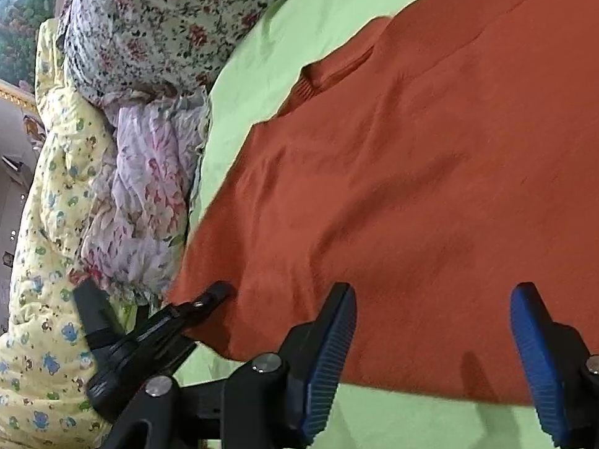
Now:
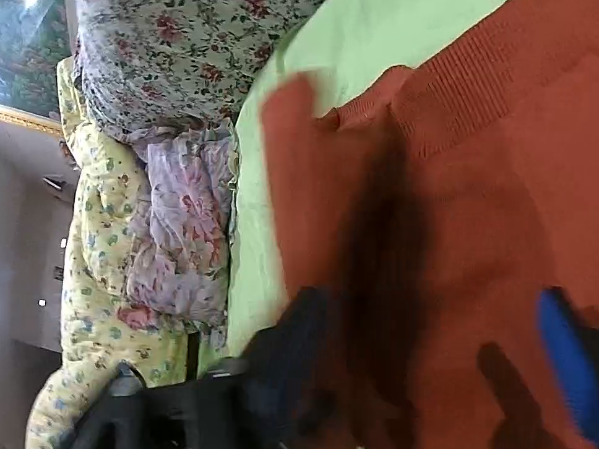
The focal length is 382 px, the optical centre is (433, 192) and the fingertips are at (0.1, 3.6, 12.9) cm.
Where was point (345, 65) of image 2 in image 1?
[331, 23]
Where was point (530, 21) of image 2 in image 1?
out of view
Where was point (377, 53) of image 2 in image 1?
[362, 9]
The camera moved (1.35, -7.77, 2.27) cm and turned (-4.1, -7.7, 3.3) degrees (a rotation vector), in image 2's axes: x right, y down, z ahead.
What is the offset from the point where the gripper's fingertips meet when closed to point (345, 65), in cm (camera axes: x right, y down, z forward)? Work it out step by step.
Same point in image 1: (331, 23)
Lens distortion: too large to triangulate
Depth ≈ 33.1 cm
Right of the camera ≈ -8.1 cm
Down from the camera ≈ -11.7 cm
From the fingertips = (right, down, depth) − fingertips = (-8.1, -11.7, 33.1) − (0.1, 3.6, 12.9) = (-8.2, -15.3, 20.2) cm
Between the fingers? no
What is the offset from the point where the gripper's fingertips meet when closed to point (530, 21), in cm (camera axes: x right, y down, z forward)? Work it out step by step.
Same point in image 1: out of view, so can't triangulate
Depth ≈ 17.0 cm
Right of the camera ≈ 4.7 cm
Down from the camera ≈ -8.4 cm
From the fingertips = (right, down, depth) − fingertips = (4.7, -8.4, 17.0) − (0.1, 3.6, 12.9) = (4.6, -12.0, 4.1) cm
Between the fingers? no
